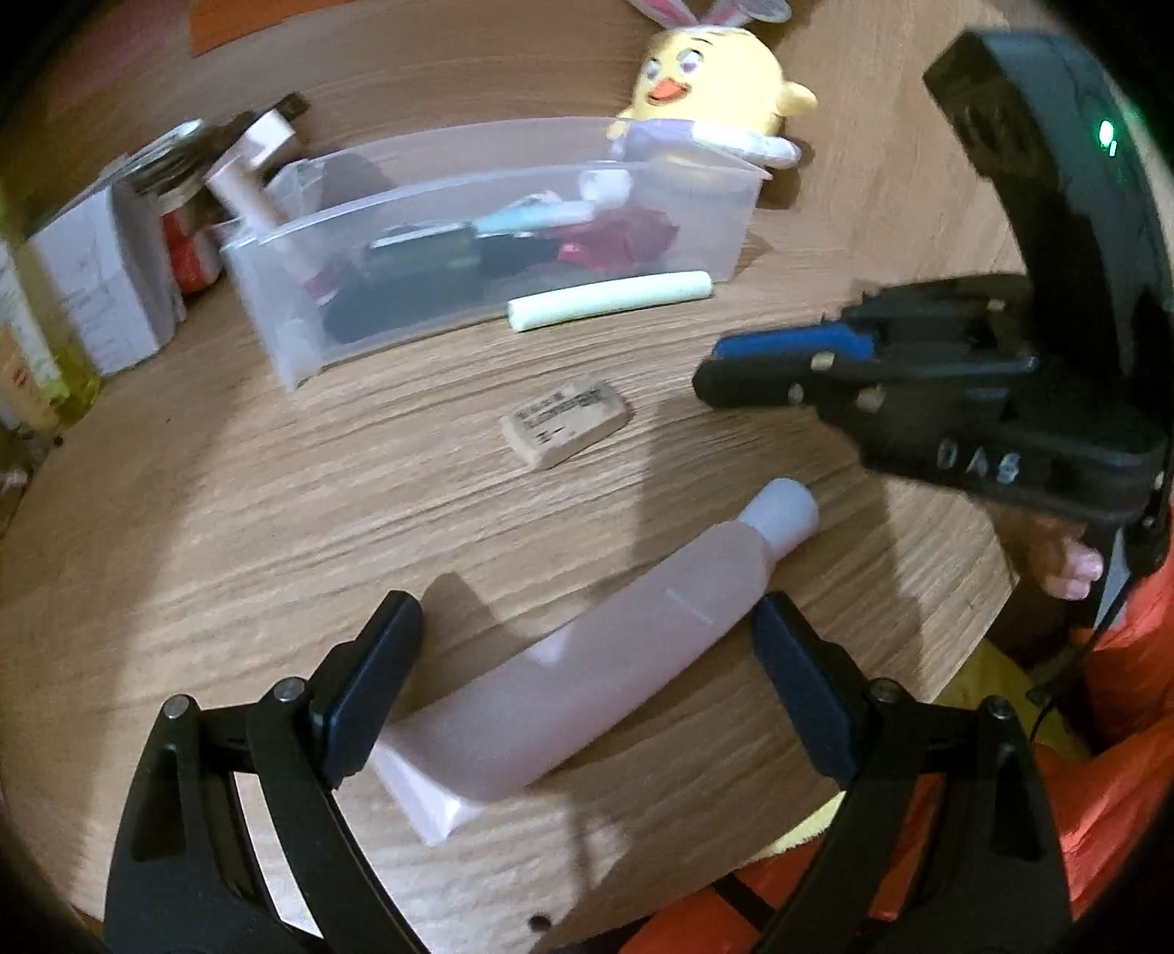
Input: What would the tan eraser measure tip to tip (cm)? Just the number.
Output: 4.4
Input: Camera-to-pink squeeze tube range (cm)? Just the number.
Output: 10.4
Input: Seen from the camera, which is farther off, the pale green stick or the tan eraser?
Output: pale green stick
